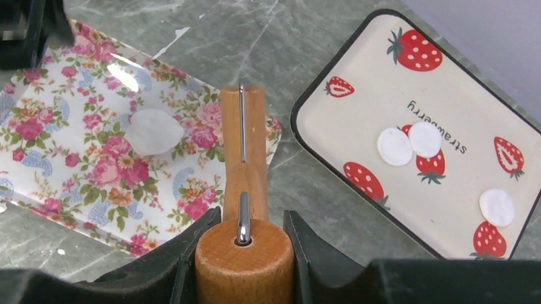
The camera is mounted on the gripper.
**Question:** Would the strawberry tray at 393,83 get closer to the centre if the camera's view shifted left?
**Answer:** no

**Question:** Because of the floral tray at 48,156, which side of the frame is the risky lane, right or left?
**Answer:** left

